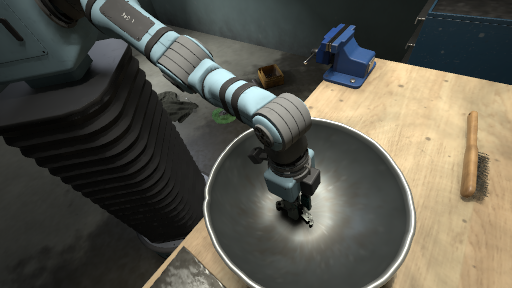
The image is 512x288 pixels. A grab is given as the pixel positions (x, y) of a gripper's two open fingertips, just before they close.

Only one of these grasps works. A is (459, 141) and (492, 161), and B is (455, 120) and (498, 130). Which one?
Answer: A

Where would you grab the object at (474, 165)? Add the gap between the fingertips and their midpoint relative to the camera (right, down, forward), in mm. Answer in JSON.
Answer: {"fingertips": [[451, 149], [499, 163]], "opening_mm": 86, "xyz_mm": [495, 28, 509]}

